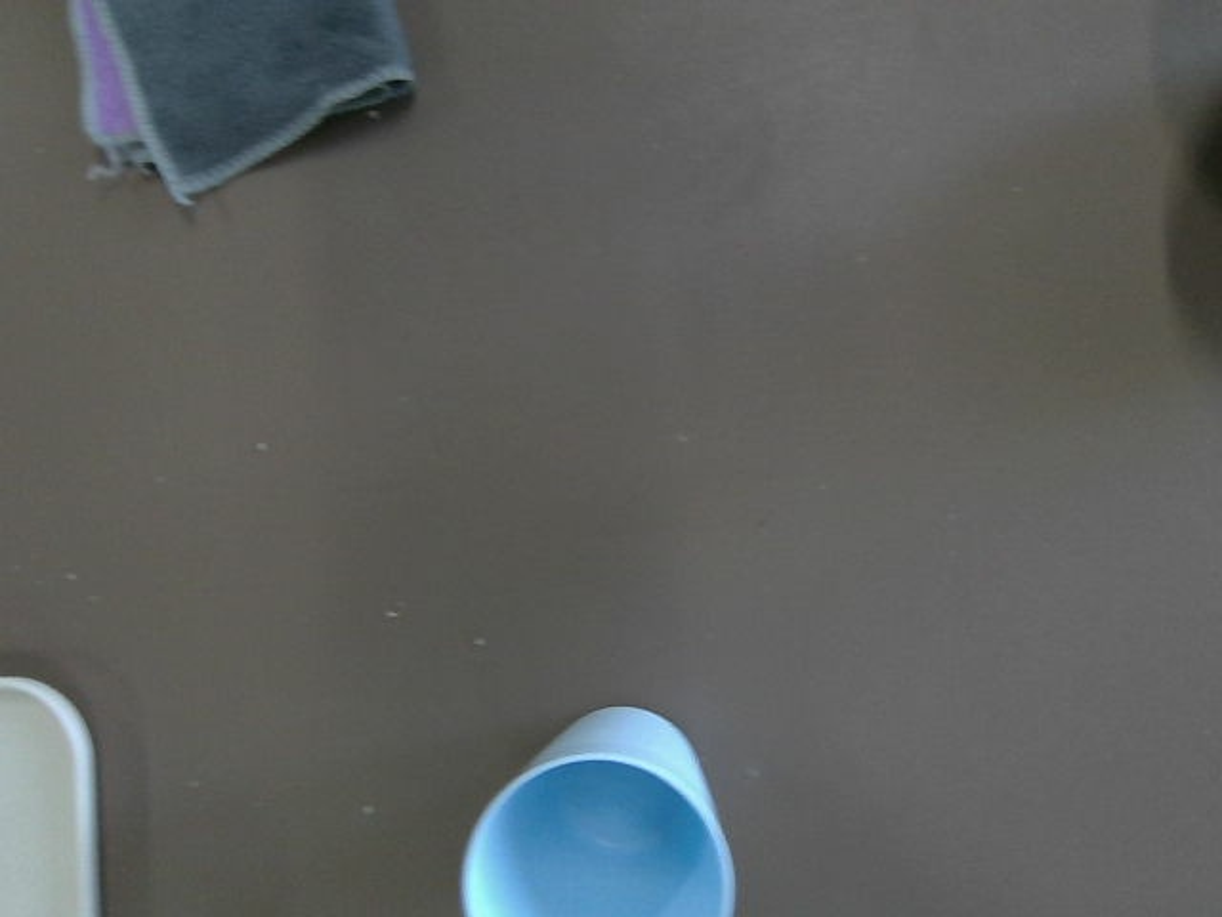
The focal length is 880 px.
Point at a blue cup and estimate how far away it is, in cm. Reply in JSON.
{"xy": [604, 830], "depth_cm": 33.1}
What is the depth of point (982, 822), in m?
0.319
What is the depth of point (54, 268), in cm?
35.5
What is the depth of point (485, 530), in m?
0.338
